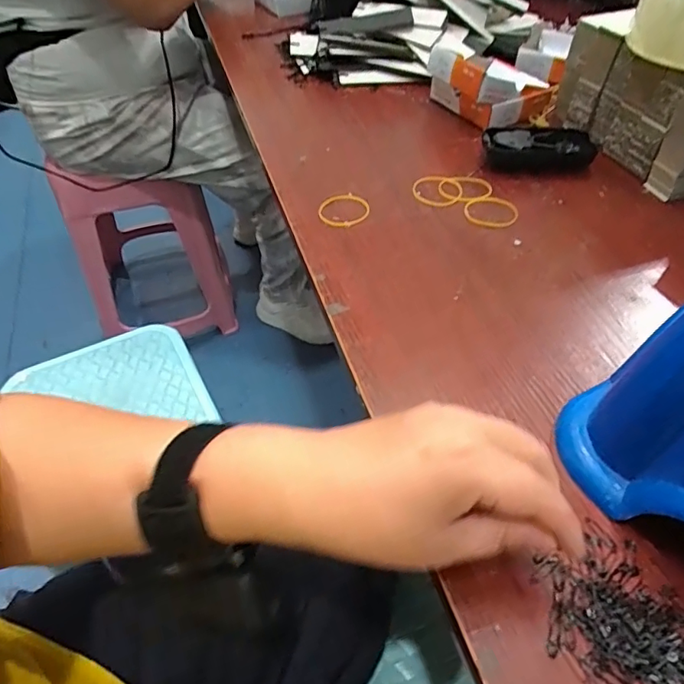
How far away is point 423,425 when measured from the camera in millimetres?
229

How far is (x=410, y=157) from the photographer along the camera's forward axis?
22.23 inches

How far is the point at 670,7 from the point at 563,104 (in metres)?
0.153

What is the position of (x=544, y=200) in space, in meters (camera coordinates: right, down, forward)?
(0.198, -0.138, 0.506)

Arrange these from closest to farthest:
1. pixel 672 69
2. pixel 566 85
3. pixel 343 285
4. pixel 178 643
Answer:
pixel 178 643 → pixel 343 285 → pixel 672 69 → pixel 566 85

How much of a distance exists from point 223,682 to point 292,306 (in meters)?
1.045

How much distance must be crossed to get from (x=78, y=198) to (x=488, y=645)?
1.098m

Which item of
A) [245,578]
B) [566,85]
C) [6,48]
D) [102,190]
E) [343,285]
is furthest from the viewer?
[102,190]

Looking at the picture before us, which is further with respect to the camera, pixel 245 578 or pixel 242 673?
pixel 242 673

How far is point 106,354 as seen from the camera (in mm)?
730

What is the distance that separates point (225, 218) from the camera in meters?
1.628

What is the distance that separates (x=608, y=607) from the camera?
25.2 cm

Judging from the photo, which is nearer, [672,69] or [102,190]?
[672,69]

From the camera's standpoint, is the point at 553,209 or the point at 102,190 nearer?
the point at 553,209

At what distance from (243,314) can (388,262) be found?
42.56 inches

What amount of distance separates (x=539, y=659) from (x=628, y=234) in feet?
1.239

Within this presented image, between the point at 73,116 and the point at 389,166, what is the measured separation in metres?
0.663

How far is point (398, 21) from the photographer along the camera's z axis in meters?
0.699

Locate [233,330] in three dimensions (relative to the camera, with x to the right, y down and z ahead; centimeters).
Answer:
(-28.8, -3.2, 137.2)

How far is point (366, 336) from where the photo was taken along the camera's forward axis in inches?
14.96

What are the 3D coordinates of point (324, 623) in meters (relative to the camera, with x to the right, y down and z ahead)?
(-0.013, 0.196, 0.361)

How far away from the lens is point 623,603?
0.833 feet

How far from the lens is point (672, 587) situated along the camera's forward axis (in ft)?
0.855
